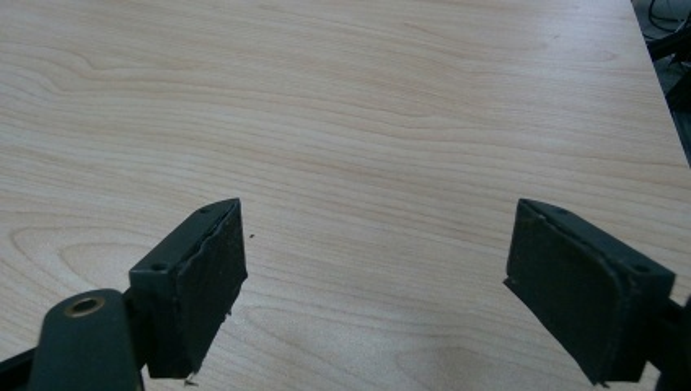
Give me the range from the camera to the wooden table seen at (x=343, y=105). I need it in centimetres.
20.2 centimeters
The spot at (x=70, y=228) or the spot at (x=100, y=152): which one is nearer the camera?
The spot at (x=70, y=228)
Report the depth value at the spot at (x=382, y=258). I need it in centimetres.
14.4 centimeters
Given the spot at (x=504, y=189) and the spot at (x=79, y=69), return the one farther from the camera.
The spot at (x=79, y=69)
